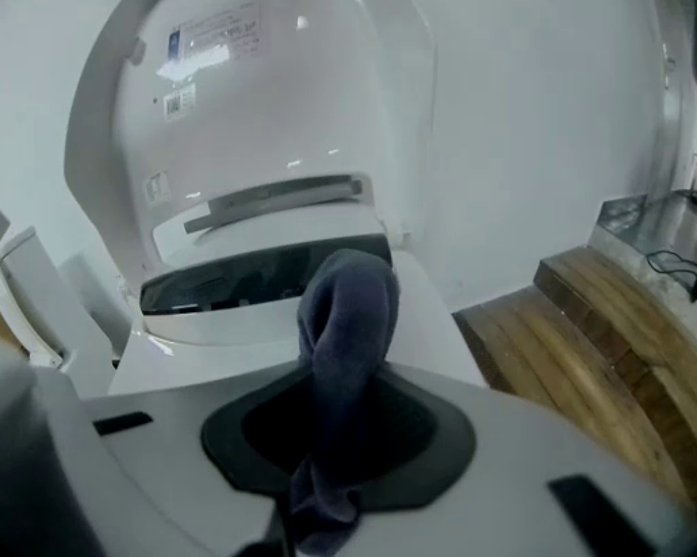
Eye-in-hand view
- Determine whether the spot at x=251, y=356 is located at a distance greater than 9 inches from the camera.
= no
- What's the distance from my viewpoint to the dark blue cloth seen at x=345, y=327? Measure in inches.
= 3.8
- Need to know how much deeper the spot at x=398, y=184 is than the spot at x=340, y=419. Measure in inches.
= 5.2
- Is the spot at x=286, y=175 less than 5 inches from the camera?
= no
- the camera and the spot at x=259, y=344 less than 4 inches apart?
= no
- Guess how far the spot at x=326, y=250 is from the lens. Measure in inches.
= 7.4
